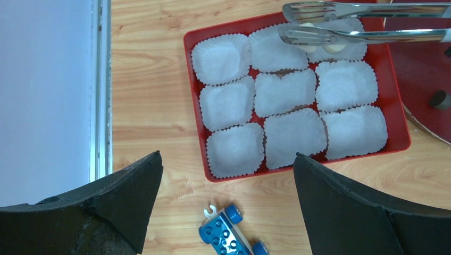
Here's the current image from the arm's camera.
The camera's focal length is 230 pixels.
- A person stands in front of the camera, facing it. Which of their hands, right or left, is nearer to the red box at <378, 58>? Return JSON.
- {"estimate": "left"}
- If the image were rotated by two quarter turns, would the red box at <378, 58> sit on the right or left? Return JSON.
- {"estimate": "left"}
